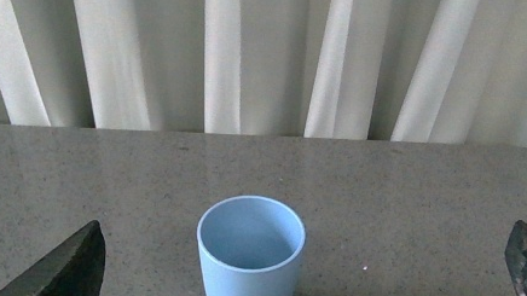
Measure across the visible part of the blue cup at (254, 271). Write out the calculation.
Physical size ≈ 6.8 cm
Endpoints: (202, 271), (299, 271)
Apparent size = 299 - 202 = 97 px
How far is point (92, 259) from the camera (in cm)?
9.2
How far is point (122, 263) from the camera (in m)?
0.458
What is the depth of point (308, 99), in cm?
65.2
